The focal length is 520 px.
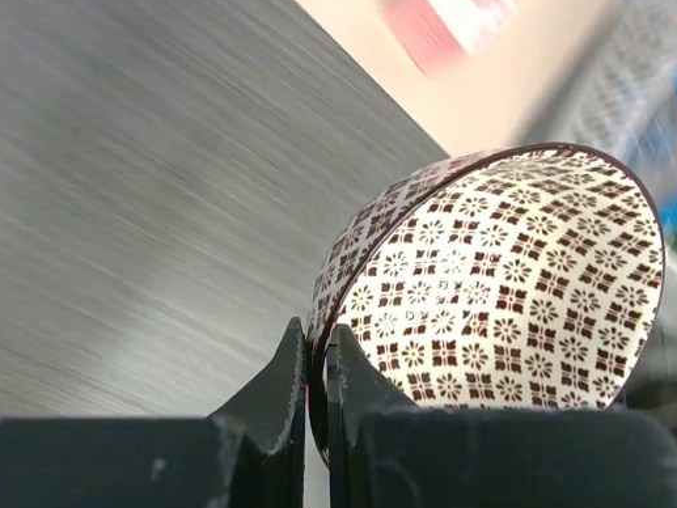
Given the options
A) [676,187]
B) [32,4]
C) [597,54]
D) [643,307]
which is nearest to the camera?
[643,307]

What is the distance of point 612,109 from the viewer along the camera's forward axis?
43.2cm

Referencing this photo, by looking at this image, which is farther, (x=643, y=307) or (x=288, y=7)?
(x=288, y=7)

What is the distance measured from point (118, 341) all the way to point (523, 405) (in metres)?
0.271

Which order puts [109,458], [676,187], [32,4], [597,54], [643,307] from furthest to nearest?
[597,54] > [676,187] > [32,4] > [643,307] > [109,458]

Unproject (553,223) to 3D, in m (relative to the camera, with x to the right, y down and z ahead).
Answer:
(0.071, -0.010, 0.171)

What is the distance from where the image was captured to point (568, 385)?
0.177 meters

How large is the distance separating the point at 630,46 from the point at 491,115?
136mm

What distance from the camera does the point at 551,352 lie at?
0.596 feet

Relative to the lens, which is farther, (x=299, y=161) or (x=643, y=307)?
(x=299, y=161)

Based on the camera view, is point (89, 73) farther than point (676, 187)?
No

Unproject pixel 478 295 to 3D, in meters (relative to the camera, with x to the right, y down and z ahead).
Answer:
(0.050, 0.015, 0.185)

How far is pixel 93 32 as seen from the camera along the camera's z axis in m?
0.338

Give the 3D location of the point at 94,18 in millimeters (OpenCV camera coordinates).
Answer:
(-161, -155, 338)

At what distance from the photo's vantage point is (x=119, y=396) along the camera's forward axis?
13.64 inches

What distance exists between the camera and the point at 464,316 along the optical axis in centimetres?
18.6

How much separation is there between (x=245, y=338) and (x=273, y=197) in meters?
0.107

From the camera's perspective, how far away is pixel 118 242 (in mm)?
345

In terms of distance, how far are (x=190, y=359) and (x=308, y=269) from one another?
109 mm

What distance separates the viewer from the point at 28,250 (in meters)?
0.325

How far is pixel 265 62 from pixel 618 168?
29.7cm

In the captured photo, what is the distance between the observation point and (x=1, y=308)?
320 millimetres
